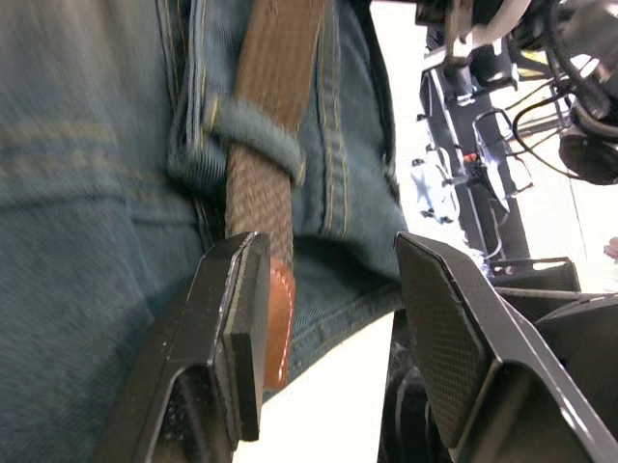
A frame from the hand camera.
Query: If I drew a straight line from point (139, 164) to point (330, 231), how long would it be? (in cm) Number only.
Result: 7.4
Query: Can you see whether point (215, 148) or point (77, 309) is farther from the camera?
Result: point (215, 148)
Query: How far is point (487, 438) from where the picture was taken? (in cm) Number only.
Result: 6.2
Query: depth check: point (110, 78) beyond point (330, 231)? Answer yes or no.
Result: no
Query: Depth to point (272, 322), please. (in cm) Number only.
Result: 10.0
